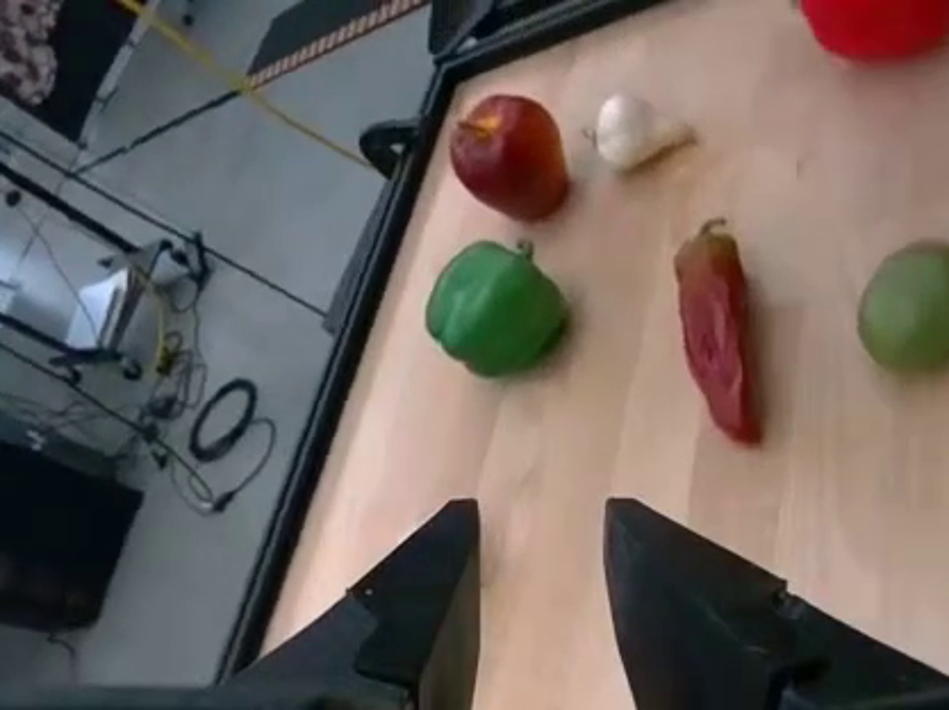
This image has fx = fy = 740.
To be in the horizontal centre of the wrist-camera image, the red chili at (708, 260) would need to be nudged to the left.
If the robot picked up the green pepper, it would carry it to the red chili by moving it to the right in the frame.
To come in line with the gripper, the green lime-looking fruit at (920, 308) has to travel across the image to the left.
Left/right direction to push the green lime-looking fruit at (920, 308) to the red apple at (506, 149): left.
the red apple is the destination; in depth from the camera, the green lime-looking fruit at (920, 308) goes farther
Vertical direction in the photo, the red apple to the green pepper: down.
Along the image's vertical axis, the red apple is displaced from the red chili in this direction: up.
